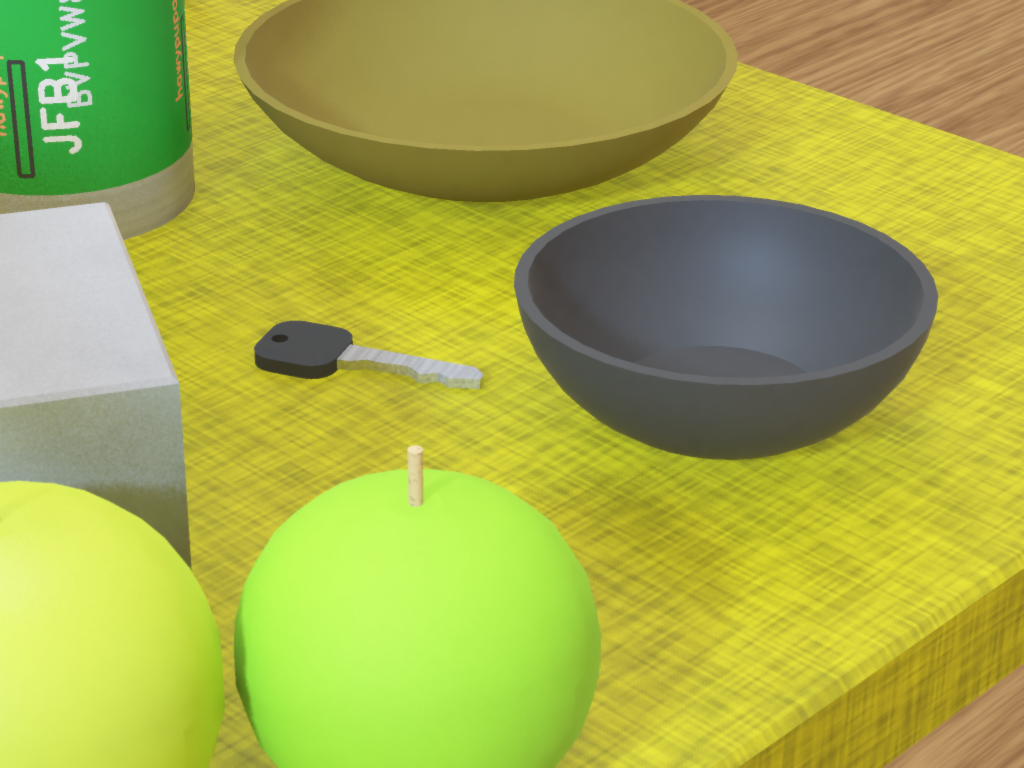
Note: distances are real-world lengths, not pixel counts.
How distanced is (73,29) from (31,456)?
0.189 metres

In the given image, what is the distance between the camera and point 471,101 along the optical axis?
27.12 inches

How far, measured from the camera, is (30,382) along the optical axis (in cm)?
42.5

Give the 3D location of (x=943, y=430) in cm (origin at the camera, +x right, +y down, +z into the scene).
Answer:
(9.5, 1.0, 53.6)

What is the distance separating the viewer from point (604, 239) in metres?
0.559

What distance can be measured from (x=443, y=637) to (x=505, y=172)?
237 millimetres

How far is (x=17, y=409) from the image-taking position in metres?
0.420

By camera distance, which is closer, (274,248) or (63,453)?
(63,453)

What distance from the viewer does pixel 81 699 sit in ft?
1.203

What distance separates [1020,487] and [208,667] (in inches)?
7.97

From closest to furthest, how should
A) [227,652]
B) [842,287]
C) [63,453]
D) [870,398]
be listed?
[63,453] < [227,652] < [870,398] < [842,287]

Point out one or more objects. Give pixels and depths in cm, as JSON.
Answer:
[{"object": "bowl", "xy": [724, 320], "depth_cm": 56.5}]

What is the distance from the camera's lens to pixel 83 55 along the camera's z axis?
0.589 meters

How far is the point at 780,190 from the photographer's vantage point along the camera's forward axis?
2.123 feet

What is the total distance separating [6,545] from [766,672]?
0.152 m

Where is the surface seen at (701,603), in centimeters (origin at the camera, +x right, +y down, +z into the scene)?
(3.7, 4.3, 47.6)

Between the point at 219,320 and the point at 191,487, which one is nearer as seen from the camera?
the point at 191,487

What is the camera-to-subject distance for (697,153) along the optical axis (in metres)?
0.668
